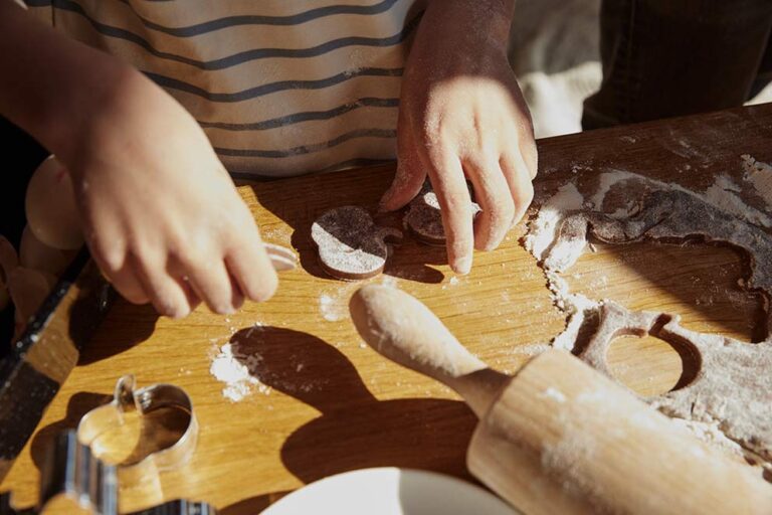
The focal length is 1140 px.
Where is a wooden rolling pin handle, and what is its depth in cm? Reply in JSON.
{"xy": [423, 343], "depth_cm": 59.0}
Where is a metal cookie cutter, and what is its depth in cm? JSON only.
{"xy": [143, 407], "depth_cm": 60.5}
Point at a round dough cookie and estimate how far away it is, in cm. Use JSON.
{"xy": [352, 242], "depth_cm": 68.9}
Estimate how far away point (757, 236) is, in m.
0.706
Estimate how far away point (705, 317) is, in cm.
66.8
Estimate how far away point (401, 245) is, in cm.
70.4
